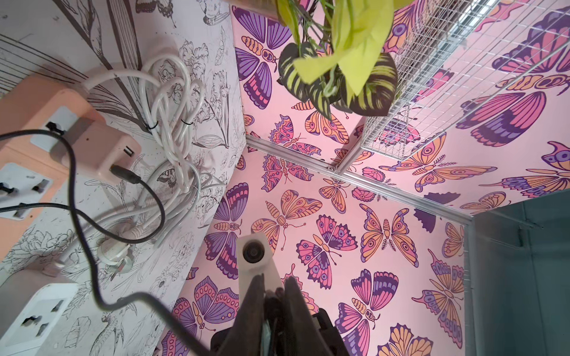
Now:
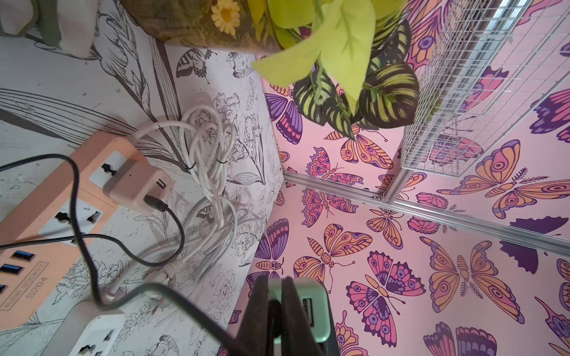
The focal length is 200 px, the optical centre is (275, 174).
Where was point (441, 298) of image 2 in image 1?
[367, 251]
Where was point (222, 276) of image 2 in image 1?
[182, 238]
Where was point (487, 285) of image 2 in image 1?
[400, 241]
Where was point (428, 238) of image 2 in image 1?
[365, 205]
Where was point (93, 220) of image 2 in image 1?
[39, 189]
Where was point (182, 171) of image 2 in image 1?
[142, 131]
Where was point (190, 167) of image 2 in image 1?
[151, 127]
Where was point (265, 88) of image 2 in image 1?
[236, 41]
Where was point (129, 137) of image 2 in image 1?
[78, 87]
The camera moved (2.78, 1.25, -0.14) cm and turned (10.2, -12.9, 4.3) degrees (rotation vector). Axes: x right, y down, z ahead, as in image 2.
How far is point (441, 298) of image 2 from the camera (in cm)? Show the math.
In image 1: (367, 251)
Lens distortion: small, but non-square pixels can throw off triangulation
Depth: about 58.2 cm
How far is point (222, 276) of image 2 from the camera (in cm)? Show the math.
In image 1: (182, 238)
Lens distortion: small, but non-square pixels can throw off triangulation
Depth: about 51.2 cm
